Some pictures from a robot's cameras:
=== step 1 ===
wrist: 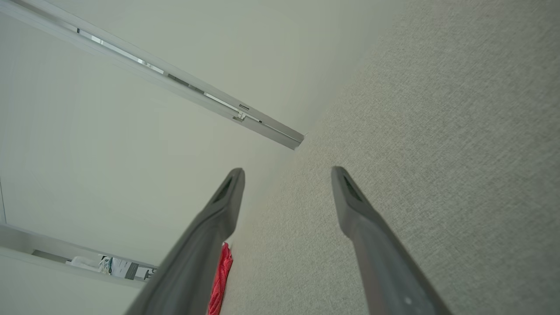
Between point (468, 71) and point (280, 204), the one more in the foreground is point (468, 71).
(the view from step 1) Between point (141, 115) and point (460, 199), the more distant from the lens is point (141, 115).
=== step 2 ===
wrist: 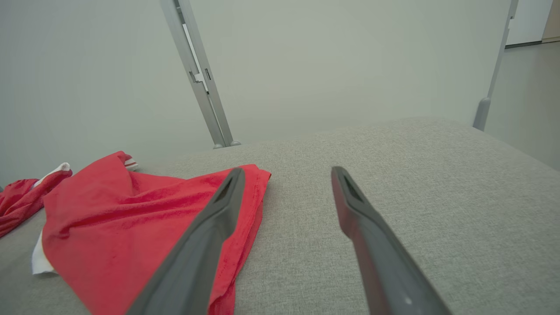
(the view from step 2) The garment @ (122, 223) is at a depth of 247mm.
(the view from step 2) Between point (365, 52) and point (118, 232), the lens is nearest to point (118, 232).
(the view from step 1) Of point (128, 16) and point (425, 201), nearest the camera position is point (425, 201).
